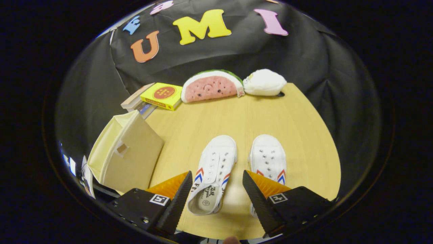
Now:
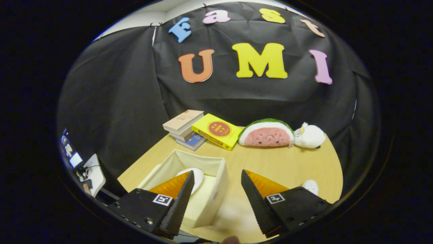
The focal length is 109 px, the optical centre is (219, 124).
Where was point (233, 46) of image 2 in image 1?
[174, 22]
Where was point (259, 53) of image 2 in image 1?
[199, 21]
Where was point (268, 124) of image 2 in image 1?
[204, 74]
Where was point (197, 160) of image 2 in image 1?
[128, 119]
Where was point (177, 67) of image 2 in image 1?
[130, 54]
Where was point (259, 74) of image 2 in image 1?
[202, 37]
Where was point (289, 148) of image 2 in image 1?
[239, 97]
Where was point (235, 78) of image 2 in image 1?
[180, 46]
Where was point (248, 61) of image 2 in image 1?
[188, 29]
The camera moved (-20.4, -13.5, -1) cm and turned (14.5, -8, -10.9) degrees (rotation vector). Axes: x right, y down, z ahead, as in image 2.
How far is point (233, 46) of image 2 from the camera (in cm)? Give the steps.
Match in image 1: (174, 22)
Lens distortion: too large to triangulate
Depth ≈ 57.9 cm
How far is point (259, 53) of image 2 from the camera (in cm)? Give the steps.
Match in image 1: (199, 21)
Lens distortion: too large to triangulate
Depth ≈ 54.7 cm
